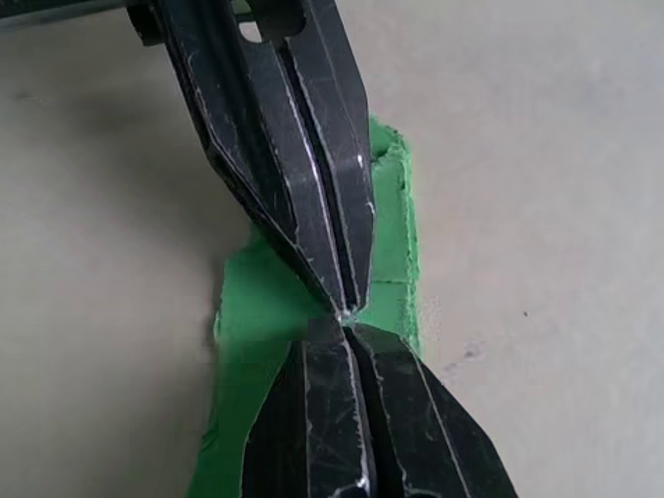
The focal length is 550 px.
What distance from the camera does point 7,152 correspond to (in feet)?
0.419

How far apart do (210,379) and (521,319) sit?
0.067 meters

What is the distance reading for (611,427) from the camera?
109 millimetres

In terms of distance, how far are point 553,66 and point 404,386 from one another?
0.413 ft

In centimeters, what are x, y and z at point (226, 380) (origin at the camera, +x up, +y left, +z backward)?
(-2.6, 2.1, -10.6)

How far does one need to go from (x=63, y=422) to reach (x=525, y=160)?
0.403 feet

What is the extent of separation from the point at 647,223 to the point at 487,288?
0.049 meters

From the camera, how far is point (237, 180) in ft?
0.328

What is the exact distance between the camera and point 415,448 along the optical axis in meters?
0.063

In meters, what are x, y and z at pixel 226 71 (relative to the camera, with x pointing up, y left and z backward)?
(0.031, 0.019, -0.097)

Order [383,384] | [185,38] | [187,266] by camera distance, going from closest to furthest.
1. [383,384]
2. [185,38]
3. [187,266]

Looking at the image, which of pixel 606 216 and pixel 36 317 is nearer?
pixel 36 317

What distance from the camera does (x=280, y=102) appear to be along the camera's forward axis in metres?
0.099

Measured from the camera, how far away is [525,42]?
0.164 metres

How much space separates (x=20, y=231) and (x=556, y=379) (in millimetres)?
120

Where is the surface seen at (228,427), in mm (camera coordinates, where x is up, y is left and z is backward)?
(-34, 19, -100)

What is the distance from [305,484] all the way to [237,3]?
0.293ft

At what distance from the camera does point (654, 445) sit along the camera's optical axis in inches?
4.28

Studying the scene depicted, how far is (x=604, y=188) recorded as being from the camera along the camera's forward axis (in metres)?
0.142

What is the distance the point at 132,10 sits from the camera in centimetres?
11.7

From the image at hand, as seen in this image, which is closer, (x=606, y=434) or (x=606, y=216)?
(x=606, y=434)

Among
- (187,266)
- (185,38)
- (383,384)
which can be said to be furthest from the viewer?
(187,266)

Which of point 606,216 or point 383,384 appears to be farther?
point 606,216
